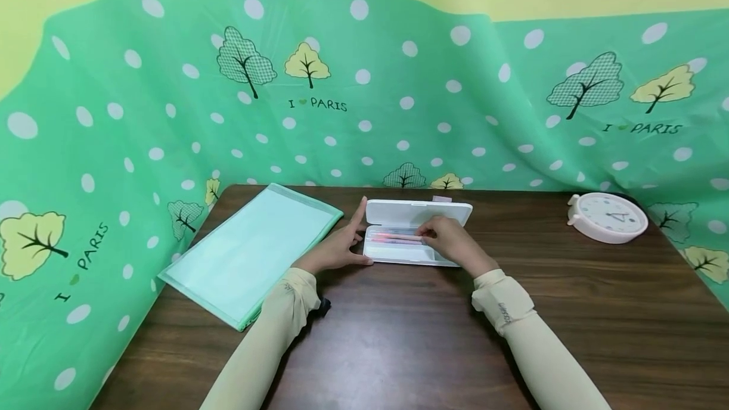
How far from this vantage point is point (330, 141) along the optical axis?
1.977 ft

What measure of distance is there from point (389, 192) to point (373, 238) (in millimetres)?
174

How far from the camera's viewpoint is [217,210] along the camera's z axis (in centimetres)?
67.6

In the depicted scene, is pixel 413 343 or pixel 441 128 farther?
pixel 441 128

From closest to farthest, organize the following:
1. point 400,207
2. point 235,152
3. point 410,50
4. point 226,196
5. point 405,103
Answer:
point 410,50
point 405,103
point 400,207
point 235,152
point 226,196

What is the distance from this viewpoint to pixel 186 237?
2.108 ft

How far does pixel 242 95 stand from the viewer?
0.52 metres

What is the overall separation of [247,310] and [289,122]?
40.3 cm

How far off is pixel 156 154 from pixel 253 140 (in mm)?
184

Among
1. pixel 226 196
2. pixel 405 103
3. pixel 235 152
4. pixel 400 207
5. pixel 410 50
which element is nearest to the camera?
pixel 410 50

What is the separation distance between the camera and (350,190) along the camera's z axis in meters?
0.72

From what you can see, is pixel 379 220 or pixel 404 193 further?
pixel 404 193

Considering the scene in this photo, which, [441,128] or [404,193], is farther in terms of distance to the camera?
[404,193]

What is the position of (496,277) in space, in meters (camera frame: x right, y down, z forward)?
(0.193, 0.118, 0.408)

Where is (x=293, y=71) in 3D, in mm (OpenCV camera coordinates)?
(-123, -258, 484)

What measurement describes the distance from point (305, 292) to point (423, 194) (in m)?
0.39

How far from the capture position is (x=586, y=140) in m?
0.55

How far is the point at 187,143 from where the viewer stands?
572 millimetres

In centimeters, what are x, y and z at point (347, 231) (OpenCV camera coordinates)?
(-3.1, 5.4, 51.4)

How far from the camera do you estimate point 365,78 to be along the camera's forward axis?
48.5 cm

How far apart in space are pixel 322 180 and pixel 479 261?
0.43 meters

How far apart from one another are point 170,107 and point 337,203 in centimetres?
38.6

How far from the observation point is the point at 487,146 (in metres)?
0.57
